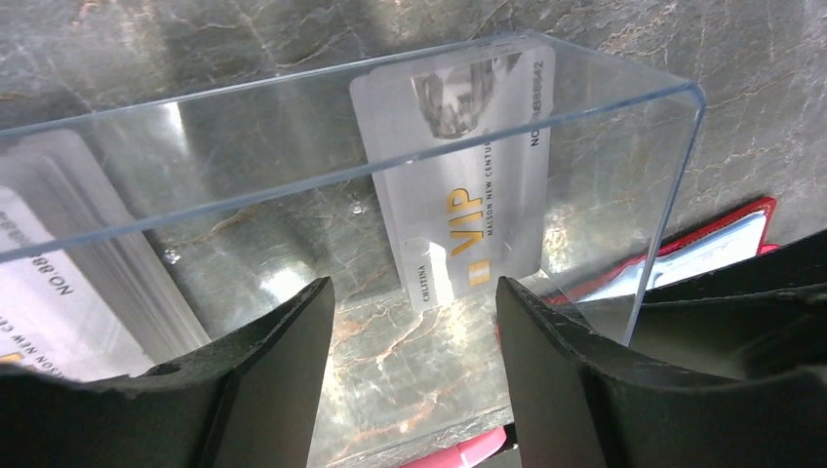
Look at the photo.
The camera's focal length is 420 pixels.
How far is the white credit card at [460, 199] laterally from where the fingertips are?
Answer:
Right: 1.6 centimeters.
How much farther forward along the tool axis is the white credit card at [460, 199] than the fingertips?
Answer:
Approx. 2.4 centimeters.
